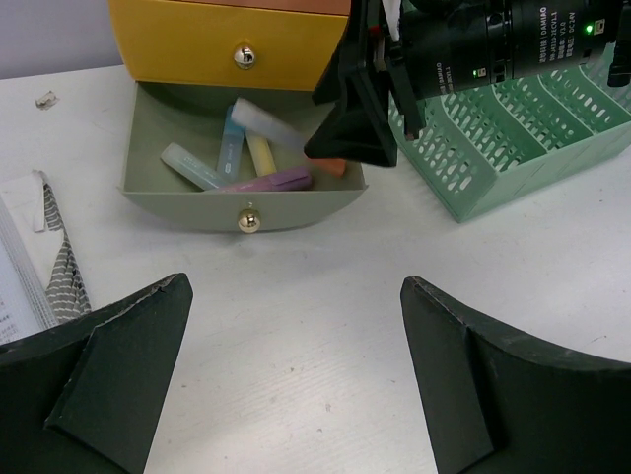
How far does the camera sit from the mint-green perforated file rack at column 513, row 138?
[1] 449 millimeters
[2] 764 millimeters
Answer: [1]
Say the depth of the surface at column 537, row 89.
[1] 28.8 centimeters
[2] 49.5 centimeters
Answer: [2]
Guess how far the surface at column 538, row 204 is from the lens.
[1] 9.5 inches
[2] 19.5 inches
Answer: [2]
